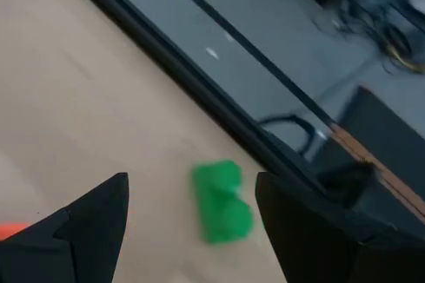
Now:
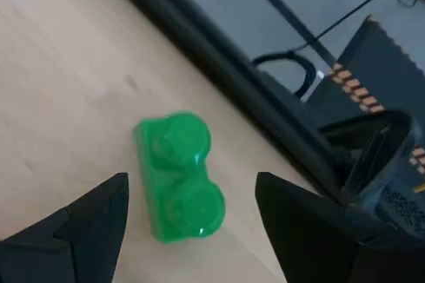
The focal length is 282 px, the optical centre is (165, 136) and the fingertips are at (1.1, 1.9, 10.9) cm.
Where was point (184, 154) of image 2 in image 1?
[227, 184]
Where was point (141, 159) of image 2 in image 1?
[198, 192]
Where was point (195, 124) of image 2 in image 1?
[233, 167]
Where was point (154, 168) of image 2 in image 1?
[208, 195]
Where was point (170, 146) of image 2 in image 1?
[217, 181]
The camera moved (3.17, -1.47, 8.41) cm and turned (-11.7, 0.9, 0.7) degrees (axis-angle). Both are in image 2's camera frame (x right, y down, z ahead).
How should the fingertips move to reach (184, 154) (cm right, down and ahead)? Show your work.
Match in image 1: (227, 184)
Lens distortion: small
Without the rotation = (227, 184) rotated by (11.7, -0.9, -0.7) degrees = (222, 125)
Parallax in x = 222 - 184 = 38 px
Pixels from centre = 222 - 165 = 57 px
Depth = (focal length × move right - pixels from centre × move ahead) / parallax = (282 × 3.17 - 57 × 8.41) / 38 = (893.94 - 479.37) / 38 = 414.57 / 38 = 10.9 cm
Right of the camera = (x - centre x) × depth / focal length = (184 - 165) × 10.9 / 282 = 0.7 cm
Down from the camera = (y - centre y) × depth / focal length = (154 - 136) × 10.9 / 282 = 0.7 cm
From the fingertips = (right, down, depth) - fingertips = (0.7, 0.7, 10.9) - (1.1, 1.9, 10.9) = (-0.4, -1.2, 0.0) cm
Would the fingertips close on that exact spot? maybe
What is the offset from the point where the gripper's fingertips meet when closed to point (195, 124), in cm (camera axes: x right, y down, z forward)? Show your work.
Match in image 1: (233, 167)
Lens distortion: small
Without the rotation = (233, 167) rotated by (11.7, -0.9, -0.7) degrees = (228, 108)
Parallax in x = 228 - 195 = 33 px
Pixels from centre = 228 - 165 = 63 px
Depth = (focal length × move right - pixels from centre × move ahead) / parallax = (282 × 3.17 - 63 × 8.41) / 33 = (893.94 - 529.83) / 33 = 364.11 / 33 = 11.0 cm
Right of the camera = (x - centre x) × depth / focal length = (195 - 165) × 11.0 / 282 = 1.2 cm
Down from the camera = (y - centre y) × depth / focal length = (124 - 136) × 11.0 / 282 = -0.5 cm
From the fingertips = (right, down, depth) - fingertips = (1.2, -0.5, 11.0) - (1.1, 1.9, 10.9) = (0.1, -2.4, 0.1) cm
Would the fingertips close on that exact spot? no
